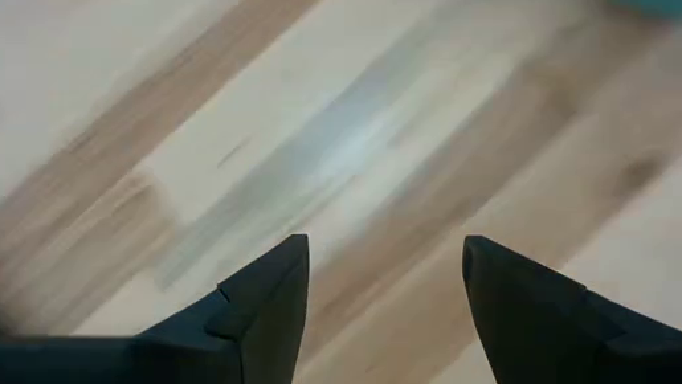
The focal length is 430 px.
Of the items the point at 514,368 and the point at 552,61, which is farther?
the point at 552,61

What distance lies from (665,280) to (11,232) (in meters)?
0.33

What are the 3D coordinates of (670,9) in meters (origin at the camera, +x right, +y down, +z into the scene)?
(0.148, -0.082, 0.186)

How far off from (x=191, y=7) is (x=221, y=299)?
0.683 feet

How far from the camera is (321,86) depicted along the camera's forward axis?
0.22m

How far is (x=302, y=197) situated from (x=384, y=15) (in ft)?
0.34

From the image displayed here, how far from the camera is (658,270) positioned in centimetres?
19.4

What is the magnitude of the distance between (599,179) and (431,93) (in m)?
0.09

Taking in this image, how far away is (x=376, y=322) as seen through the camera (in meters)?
0.21

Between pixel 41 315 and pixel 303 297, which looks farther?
pixel 41 315

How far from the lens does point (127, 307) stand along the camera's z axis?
0.730 feet

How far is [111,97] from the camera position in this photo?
0.23m

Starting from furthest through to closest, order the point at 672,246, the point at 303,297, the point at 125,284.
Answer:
the point at 125,284
the point at 672,246
the point at 303,297

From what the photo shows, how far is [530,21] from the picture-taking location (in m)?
0.21

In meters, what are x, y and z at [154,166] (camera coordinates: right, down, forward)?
(-0.098, -0.014, 0.227)

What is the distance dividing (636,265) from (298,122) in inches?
6.89

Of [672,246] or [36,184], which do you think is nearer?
[672,246]

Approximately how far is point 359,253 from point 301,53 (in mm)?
107

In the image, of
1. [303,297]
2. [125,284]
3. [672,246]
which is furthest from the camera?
[125,284]

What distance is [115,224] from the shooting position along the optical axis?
22.7cm

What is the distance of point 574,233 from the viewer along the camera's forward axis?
200 mm

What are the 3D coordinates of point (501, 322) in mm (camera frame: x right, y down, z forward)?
(32, 26, 84)

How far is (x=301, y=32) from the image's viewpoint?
0.730 ft
